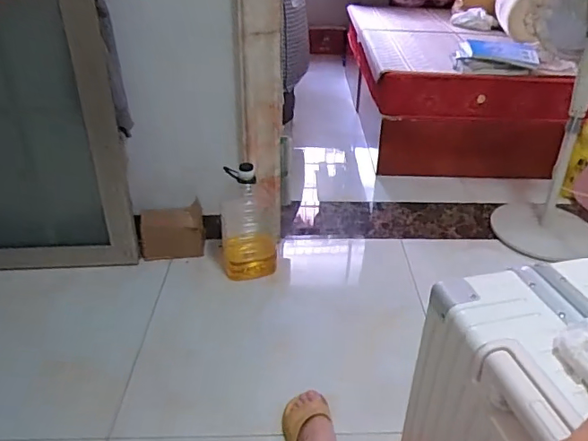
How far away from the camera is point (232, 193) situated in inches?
62.70

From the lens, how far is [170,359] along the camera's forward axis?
4.718 feet

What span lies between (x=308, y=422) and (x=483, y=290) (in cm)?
63.7

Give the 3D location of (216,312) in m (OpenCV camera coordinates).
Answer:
(-0.241, 0.287, 1.594)

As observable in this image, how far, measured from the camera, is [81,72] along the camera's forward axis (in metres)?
1.346

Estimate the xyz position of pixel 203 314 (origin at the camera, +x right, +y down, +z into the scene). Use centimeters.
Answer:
(-27.6, 28.9, 157.2)

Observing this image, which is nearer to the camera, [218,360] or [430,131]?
[218,360]

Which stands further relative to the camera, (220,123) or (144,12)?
(220,123)

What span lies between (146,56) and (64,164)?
15.03 inches

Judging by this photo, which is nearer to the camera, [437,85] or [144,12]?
[144,12]

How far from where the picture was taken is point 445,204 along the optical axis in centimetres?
206.3

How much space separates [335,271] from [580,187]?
1136mm

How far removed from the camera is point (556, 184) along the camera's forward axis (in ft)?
5.816

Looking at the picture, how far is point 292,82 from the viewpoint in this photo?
2691mm

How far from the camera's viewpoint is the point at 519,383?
18.21 inches

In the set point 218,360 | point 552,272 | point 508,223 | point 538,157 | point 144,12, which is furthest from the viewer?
point 538,157

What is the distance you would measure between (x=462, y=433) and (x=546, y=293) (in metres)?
0.186

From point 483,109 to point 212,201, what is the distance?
1.246 m

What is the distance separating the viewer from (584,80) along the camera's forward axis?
5.240 feet

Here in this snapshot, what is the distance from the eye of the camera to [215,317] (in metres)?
1.590

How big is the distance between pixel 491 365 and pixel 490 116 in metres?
1.851

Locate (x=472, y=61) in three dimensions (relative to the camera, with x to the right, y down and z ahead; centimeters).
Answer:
(80.3, -71.5, 221.2)

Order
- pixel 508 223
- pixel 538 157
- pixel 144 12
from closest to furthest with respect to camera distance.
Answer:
1. pixel 144 12
2. pixel 508 223
3. pixel 538 157
